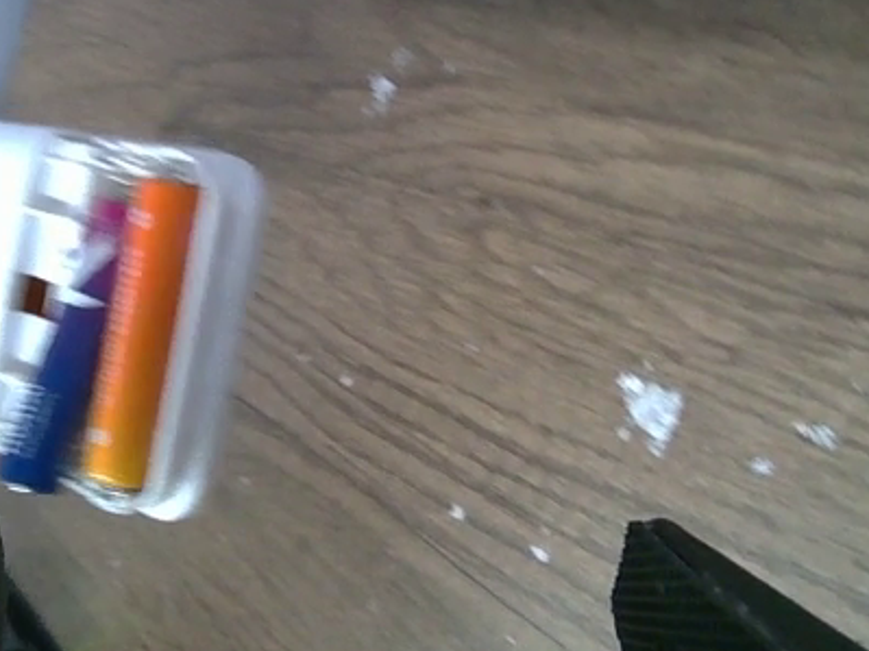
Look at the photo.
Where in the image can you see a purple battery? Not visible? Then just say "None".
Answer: 59,362
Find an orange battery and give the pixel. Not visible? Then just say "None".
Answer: 136,334
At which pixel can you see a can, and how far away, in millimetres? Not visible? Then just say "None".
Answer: None
